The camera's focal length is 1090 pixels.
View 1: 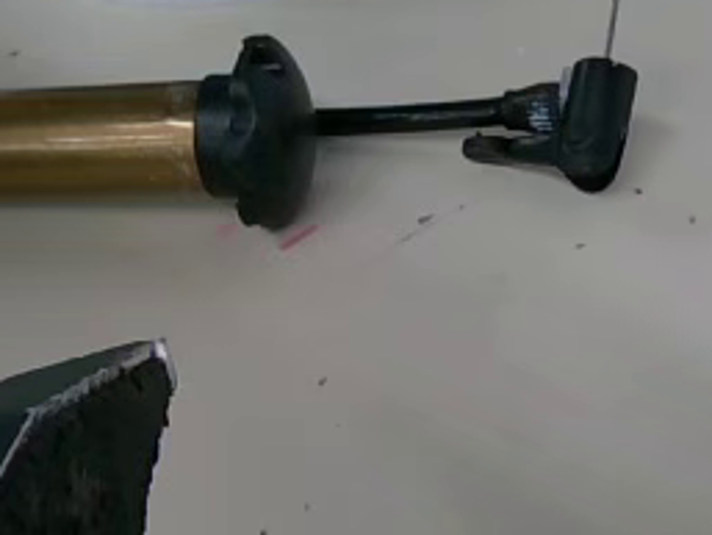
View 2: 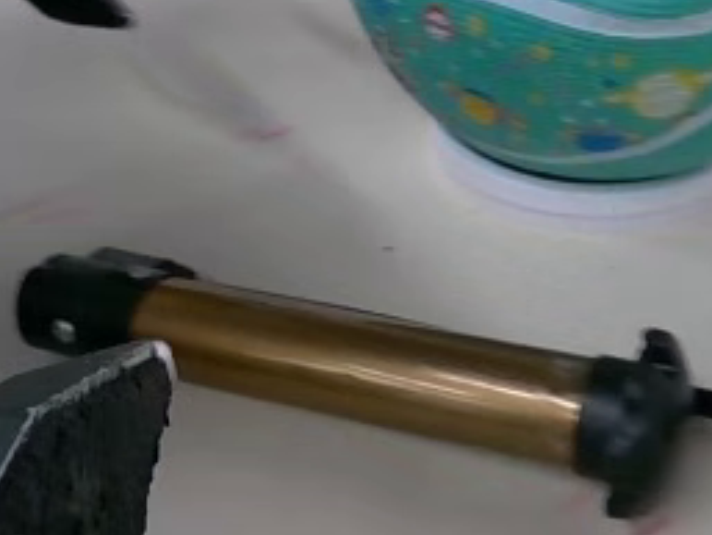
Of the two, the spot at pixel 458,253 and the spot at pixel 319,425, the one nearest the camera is the spot at pixel 319,425.
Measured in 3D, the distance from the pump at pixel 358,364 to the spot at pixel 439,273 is 0.069 m.
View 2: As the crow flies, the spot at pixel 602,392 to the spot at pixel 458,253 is 0.103 m.
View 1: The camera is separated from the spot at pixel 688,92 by 0.272 m.
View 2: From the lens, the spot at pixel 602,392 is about 0.247 m away.
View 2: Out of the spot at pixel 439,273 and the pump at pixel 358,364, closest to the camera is the pump at pixel 358,364.
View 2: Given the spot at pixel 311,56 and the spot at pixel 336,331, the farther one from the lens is the spot at pixel 311,56.
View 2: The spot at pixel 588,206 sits 0.345 m from the camera.
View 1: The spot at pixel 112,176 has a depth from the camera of 0.264 m.
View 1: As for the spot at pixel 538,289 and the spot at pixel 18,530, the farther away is the spot at pixel 538,289.
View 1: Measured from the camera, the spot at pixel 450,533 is 0.188 m away.
